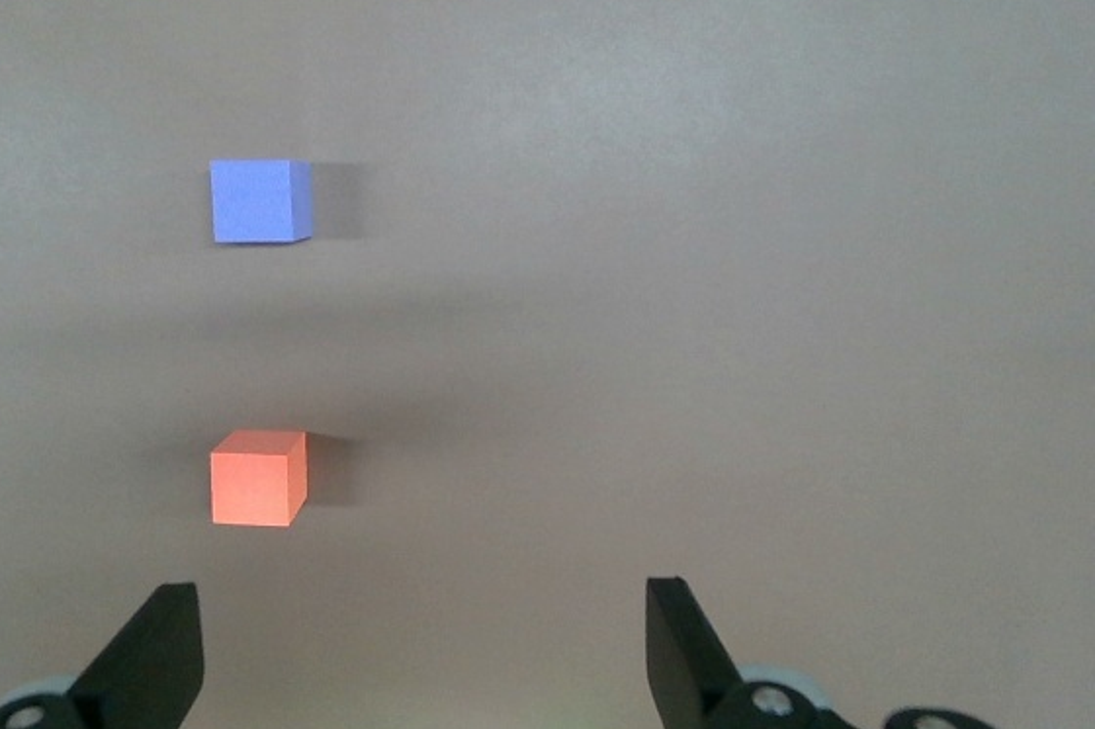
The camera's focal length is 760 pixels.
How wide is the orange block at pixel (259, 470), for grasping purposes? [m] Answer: 0.074
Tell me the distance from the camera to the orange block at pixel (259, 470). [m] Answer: 0.599
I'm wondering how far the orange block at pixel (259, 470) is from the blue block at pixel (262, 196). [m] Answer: 0.215
